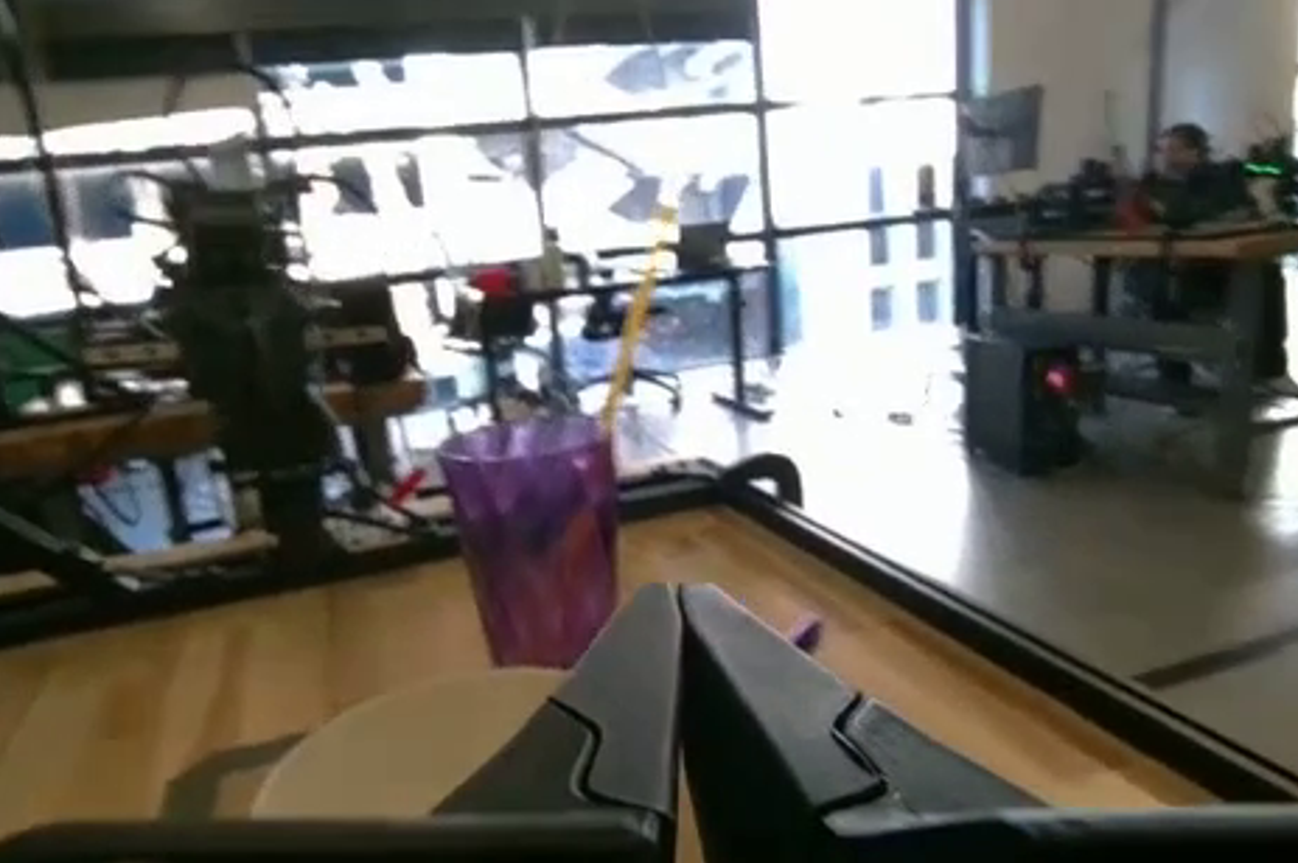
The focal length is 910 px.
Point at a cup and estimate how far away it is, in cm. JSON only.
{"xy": [528, 469], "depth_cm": 42.6}
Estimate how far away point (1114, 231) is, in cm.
332.2
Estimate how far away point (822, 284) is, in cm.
488.0
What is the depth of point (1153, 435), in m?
3.483
